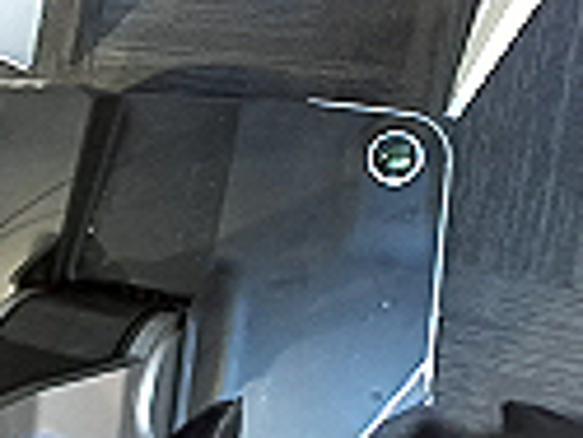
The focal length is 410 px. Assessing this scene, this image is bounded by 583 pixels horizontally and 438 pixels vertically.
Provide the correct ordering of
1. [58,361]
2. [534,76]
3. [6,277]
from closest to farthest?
[58,361]
[6,277]
[534,76]

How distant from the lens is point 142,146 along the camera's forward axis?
0.533 meters

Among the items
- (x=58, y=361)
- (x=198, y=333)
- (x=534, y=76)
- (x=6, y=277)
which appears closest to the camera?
(x=58, y=361)

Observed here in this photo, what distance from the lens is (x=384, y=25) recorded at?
697mm

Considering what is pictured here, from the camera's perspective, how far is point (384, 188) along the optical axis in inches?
16.61

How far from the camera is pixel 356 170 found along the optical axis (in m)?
0.431

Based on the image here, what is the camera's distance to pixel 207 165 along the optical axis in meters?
0.508

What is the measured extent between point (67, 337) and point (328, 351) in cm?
24.6

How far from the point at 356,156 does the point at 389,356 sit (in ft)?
0.682

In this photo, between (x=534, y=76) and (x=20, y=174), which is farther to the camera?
(x=534, y=76)

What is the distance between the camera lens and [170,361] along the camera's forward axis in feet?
1.265

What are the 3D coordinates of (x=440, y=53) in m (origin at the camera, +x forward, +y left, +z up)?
(0.678, -0.251, 0.278)

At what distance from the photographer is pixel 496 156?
654 millimetres

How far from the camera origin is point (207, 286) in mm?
444

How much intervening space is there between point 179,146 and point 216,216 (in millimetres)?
110

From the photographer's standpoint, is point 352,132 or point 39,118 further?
point 39,118

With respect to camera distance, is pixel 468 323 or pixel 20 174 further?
pixel 468 323

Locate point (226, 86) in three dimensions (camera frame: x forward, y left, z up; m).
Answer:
(0.754, 0.120, 0.245)

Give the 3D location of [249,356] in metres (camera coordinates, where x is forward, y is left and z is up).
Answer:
(0.423, 0.043, -0.143)

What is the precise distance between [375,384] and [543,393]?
1.335 ft

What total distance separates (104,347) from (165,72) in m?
0.577

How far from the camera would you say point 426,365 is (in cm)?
38.9

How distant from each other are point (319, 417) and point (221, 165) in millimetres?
305
